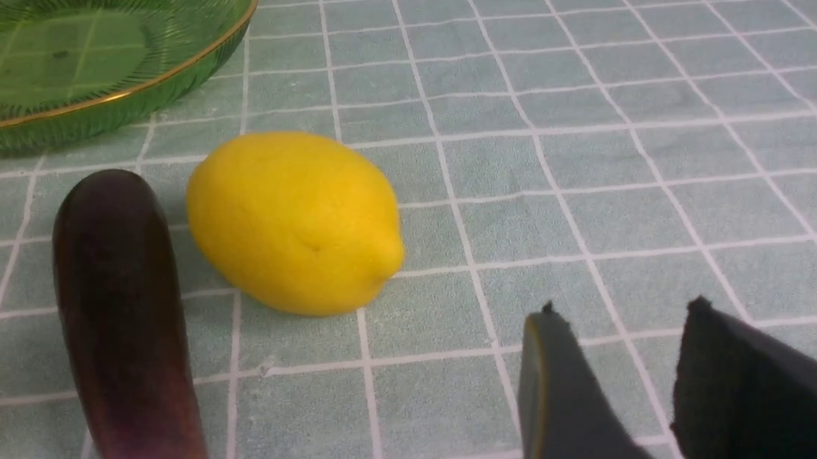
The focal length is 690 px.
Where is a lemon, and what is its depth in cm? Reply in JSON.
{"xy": [293, 222], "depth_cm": 23.3}
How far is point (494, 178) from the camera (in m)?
0.33
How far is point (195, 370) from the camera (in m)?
0.26
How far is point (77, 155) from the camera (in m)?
0.35
